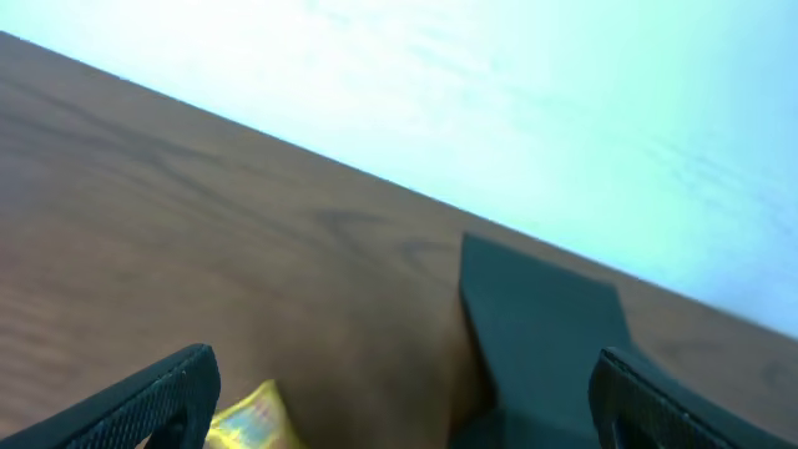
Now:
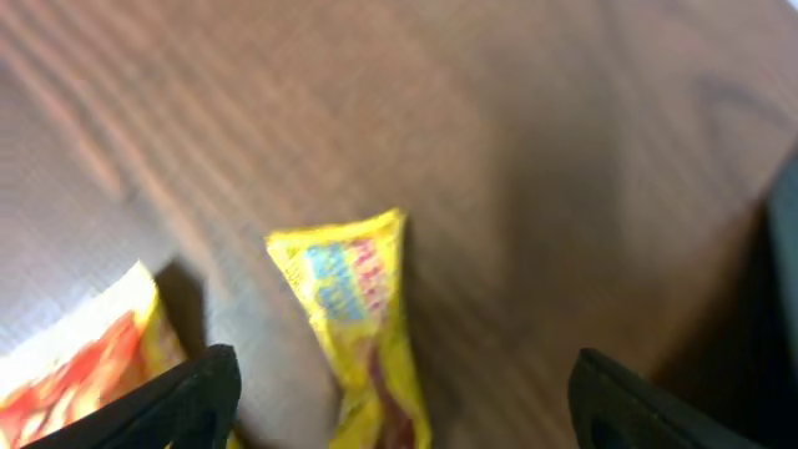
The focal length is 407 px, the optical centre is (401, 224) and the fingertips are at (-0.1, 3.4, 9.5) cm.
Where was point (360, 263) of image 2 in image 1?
[258, 410]
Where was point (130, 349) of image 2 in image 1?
out of view
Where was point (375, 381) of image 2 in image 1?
out of view
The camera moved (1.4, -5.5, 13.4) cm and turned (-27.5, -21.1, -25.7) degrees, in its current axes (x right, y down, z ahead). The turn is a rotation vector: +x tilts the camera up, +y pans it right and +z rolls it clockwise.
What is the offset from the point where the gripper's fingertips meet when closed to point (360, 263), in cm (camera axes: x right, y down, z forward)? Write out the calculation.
Same point in image 1: (258, 410)
Lens distortion: small
Corrected for the turn = (258, 410) rotated by (27.5, 21.1, 25.7) degrees = (399, 165)
Shift in y = 165 − 263 = -98 px
Pixels from centre = 165 − 224 = -59 px
Depth = (focal length × move down − pixels from centre × move ahead) ÷ shift = (407 × (-5.5) − (-59) × 13.4) ÷ (-98) = (-2238.5 − (-790.6)) ÷ (-98) = -1447.9 ÷ (-98) = 14.8 cm
Right of the camera = (x − centre x) × depth ÷ focal length = (360 − 401) × 14.8 ÷ 407 = -1.5 cm
Down from the camera = (y − centre y) × depth ÷ focal length = (263 − 224) × 14.8 ÷ 407 = 1.4 cm
From the fingertips = (right, down, depth) − fingertips = (-1.5, 1.4, 14.8) − (-0.1, 3.4, 9.5) = (-1.4, -2.0, 5.3) cm
Between the fingers? no
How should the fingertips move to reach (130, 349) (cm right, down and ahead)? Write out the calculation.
Same point in image 1: out of view, so can't triangulate
Depth ≈ 12.7 cm
Right of the camera ≈ -8.6 cm
Down from the camera ≈ 4.0 cm
From the fingertips = (right, down, depth) − fingertips = (-8.6, 4.0, 12.7) − (-0.1, 3.4, 9.5) = (-8.5, 0.6, 3.2) cm
Between the fingers? no
